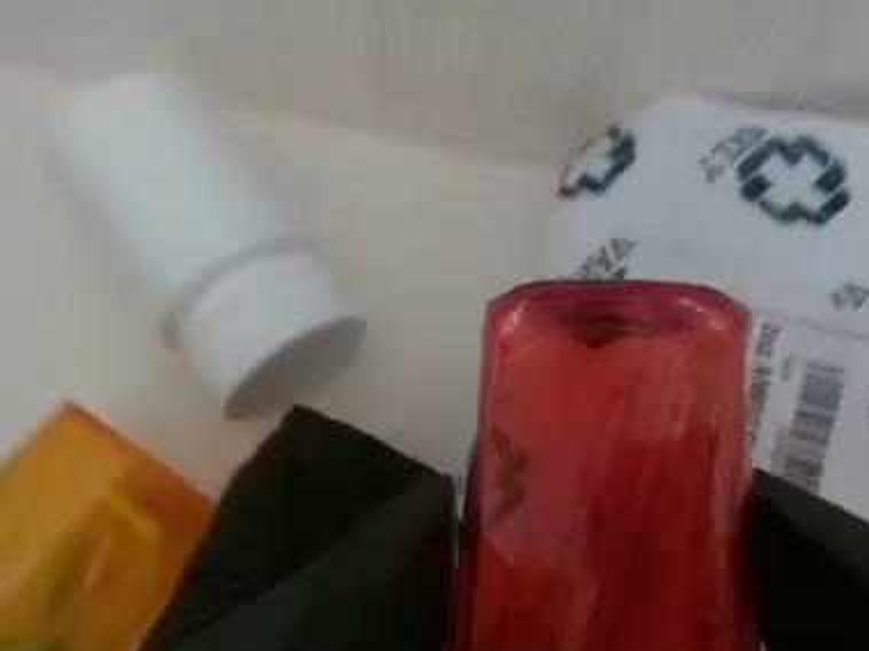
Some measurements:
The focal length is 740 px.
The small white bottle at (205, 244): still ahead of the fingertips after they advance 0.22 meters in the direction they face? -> no
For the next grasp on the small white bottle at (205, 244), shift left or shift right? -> left
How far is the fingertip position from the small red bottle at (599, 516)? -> 2.4 centimeters
